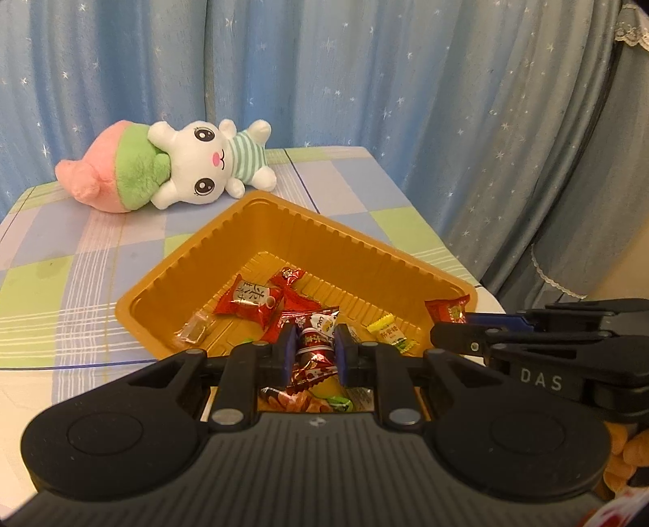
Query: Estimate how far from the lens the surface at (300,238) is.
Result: 334 mm
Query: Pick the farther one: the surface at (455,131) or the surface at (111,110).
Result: the surface at (455,131)
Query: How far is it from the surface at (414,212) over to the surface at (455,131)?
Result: 399 mm
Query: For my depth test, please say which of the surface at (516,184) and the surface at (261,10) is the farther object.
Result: the surface at (516,184)
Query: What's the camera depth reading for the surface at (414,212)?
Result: 462 mm
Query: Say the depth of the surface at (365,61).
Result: 520 mm
